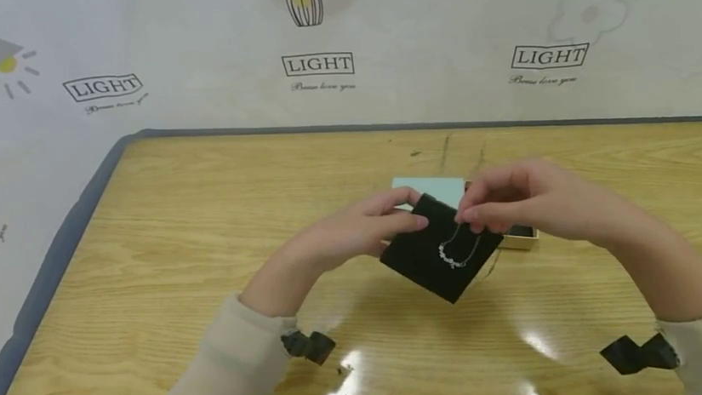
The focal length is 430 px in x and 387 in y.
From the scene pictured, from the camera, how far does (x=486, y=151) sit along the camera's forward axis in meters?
0.60

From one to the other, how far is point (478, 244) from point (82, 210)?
54.1 cm

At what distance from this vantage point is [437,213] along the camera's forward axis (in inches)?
15.04

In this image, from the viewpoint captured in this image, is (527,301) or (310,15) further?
(310,15)

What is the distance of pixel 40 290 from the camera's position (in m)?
0.53

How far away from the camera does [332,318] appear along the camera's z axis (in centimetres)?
47.6

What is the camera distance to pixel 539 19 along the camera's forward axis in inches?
20.17

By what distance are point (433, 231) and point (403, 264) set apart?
4.3 centimetres

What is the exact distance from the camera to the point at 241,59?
1.901 ft

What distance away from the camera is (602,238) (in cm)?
28.7

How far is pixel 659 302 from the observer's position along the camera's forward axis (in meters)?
0.28

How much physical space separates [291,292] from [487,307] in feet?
0.77

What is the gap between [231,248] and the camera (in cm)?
54.7

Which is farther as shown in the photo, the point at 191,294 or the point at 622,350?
the point at 191,294

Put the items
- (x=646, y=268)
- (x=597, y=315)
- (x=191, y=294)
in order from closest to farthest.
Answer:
(x=646, y=268), (x=597, y=315), (x=191, y=294)

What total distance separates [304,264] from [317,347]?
0.10 metres

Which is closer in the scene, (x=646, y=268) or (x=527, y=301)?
(x=646, y=268)

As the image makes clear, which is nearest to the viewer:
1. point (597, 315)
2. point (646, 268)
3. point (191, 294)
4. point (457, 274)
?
point (646, 268)

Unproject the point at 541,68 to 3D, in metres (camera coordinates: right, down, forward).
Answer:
(0.246, -0.184, 0.558)

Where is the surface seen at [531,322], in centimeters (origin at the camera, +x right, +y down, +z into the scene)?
(19.7, 15.1, 44.2)

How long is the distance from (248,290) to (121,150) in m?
0.46

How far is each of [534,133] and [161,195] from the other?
21.33 inches

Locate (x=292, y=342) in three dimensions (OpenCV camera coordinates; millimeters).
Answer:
(-48, 133, 344)
